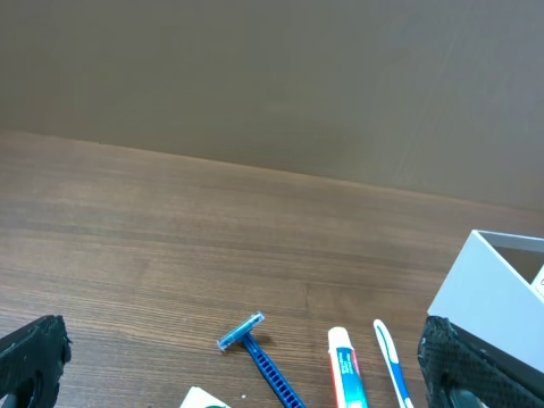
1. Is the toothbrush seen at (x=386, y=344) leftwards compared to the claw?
no
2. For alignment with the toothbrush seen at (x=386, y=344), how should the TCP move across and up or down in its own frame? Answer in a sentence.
The in-plane displacement from the gripper axis to the toothbrush seen at (x=386, y=344) amounts to 121 mm to the right and 173 mm down.
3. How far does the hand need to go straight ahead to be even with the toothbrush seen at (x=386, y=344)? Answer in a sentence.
Depth-wise, along the approach, the toothbrush seen at (x=386, y=344) lies in front of the fingers by 158 mm.
